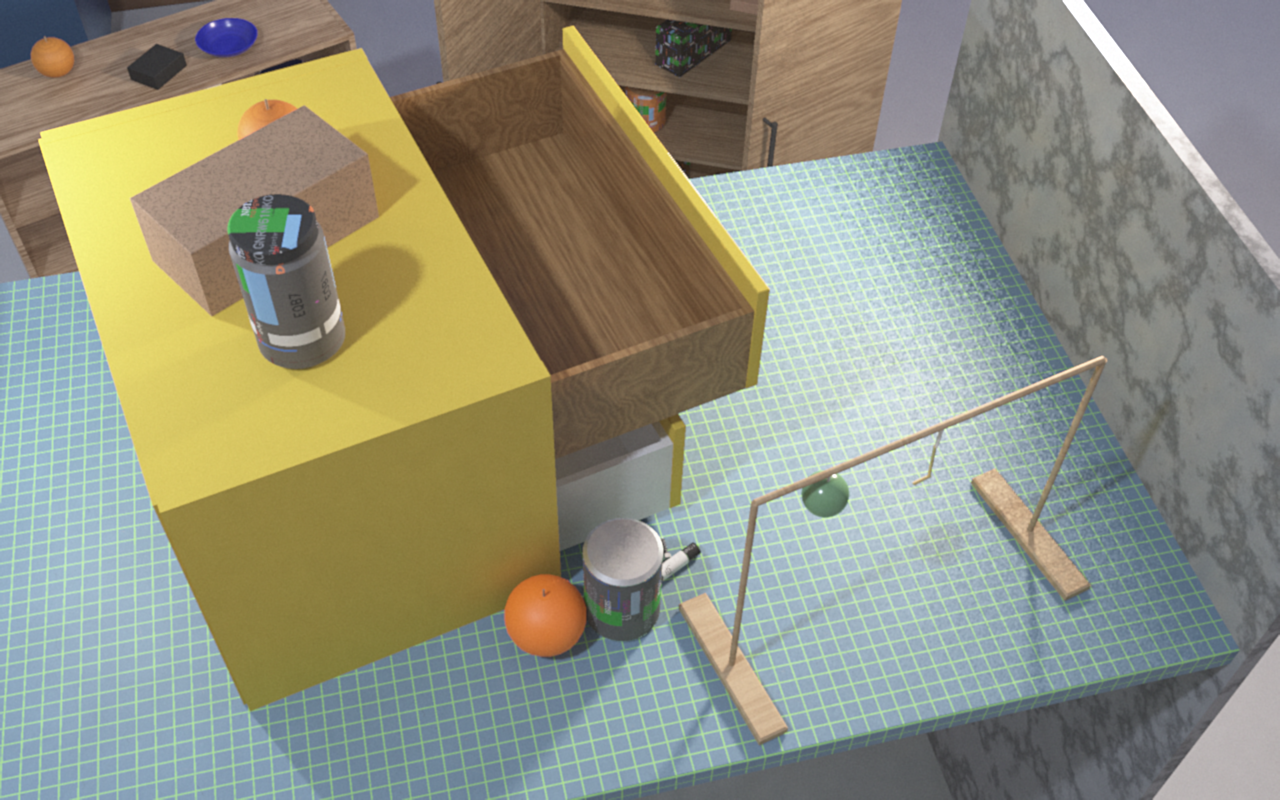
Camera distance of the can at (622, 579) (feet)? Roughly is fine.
4
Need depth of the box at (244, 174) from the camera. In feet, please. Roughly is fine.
4
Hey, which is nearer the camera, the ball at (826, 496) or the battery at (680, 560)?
ball
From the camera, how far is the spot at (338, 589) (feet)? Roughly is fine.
4
